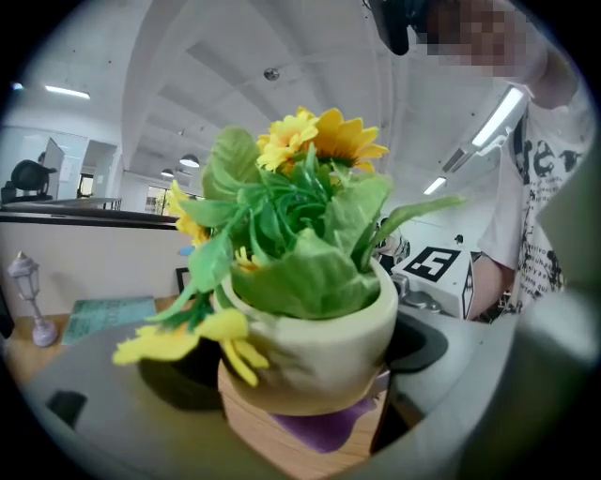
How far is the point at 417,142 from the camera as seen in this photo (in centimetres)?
219.0

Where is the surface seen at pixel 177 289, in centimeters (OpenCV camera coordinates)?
(-42.7, 18.1, 38.1)

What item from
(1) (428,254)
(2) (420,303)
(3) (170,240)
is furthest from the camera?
(3) (170,240)

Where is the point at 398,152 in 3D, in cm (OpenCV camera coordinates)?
(244.4, -214.0, 281.7)

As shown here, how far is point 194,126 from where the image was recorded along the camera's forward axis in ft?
8.81

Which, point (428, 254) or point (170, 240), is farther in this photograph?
point (170, 240)

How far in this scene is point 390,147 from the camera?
8.476ft

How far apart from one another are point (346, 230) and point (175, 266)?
54.0 centimetres

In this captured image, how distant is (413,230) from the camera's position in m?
4.15

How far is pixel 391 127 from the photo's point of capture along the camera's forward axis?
203.8cm

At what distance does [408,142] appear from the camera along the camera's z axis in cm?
232.1

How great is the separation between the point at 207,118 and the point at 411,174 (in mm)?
5941

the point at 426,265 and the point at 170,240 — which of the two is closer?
the point at 426,265

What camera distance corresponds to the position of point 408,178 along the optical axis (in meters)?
3.73

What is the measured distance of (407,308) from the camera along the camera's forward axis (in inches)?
4.47

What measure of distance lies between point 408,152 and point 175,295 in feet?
14.55

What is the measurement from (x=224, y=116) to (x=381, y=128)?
3638mm

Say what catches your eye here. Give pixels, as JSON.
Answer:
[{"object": "cream pot", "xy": [315, 342]}]
